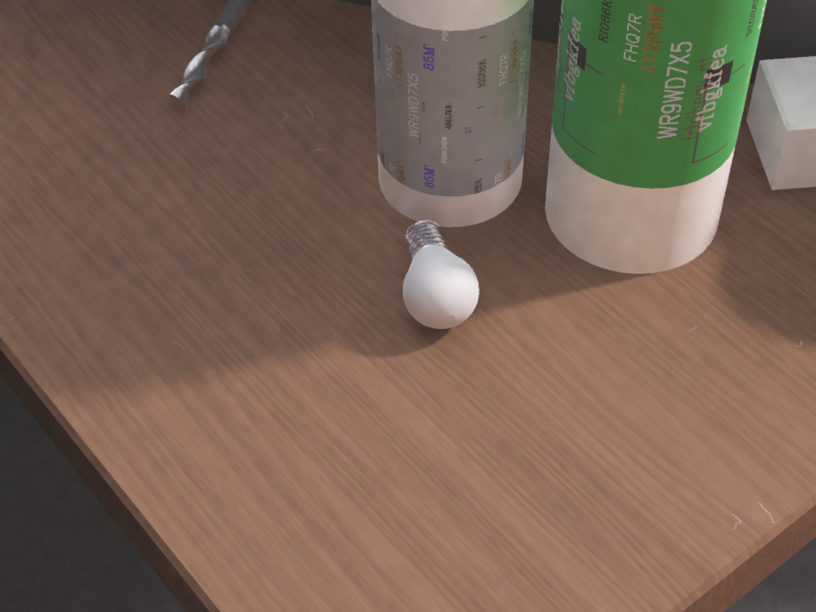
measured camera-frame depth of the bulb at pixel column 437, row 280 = 45 centimeters
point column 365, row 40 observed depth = 56 centimeters
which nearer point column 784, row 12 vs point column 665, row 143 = Point column 665, row 143
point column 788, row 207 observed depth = 50 centimeters
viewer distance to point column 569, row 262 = 48 centimeters
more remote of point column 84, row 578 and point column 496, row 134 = Point column 84, row 578
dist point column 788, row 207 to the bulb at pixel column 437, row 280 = 14 centimeters
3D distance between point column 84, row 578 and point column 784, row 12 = 108 centimeters
